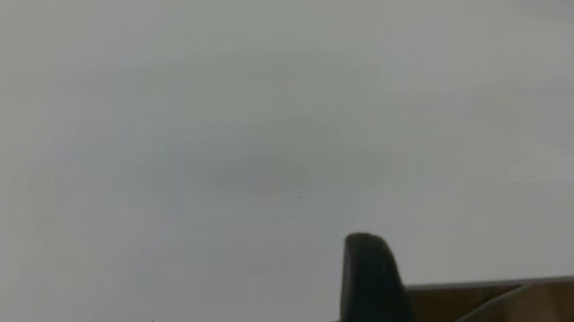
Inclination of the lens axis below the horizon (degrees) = 67
